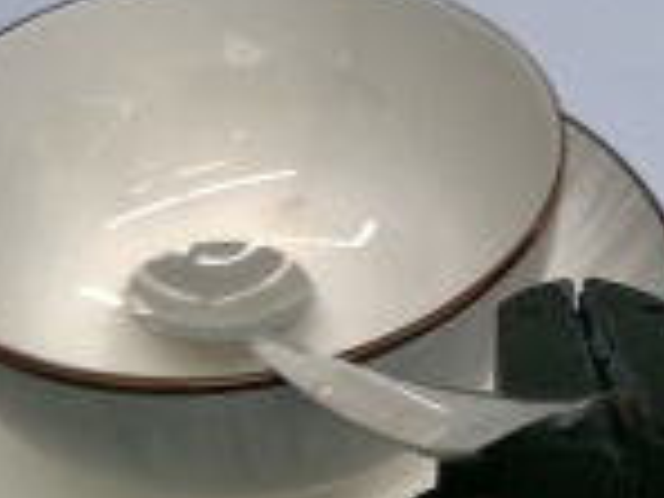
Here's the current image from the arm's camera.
How far away from the viewer does the spot at (240,280) sit (millimetres)? Roughly is fine. Answer: 210 mm
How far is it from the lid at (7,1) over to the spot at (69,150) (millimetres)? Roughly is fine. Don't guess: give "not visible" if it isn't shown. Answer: not visible
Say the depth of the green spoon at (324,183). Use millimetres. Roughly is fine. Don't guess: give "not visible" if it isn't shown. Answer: not visible
